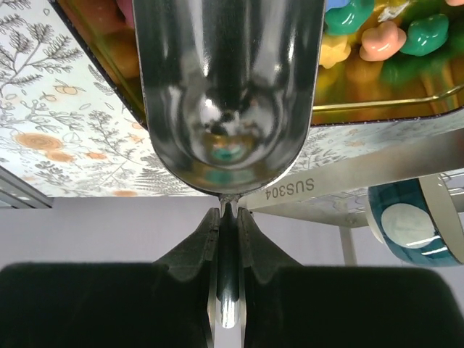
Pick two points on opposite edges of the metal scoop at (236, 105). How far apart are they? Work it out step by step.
True size: about 5.4 cm
Opposite edges: (145, 105), (312, 105)
Size in the image = 312 - 145 = 167 px
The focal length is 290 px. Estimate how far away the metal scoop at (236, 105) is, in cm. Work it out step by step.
Distance = focal length * true size / size in the image = 290 * 5.4 / 167 = 9.4 cm
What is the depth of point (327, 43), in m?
0.14
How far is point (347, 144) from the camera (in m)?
0.33
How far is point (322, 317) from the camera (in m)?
0.03
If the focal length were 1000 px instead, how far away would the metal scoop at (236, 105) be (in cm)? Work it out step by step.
Distance = focal length * true size / size in the image = 1000 * 5.4 / 167 = 32.3 cm
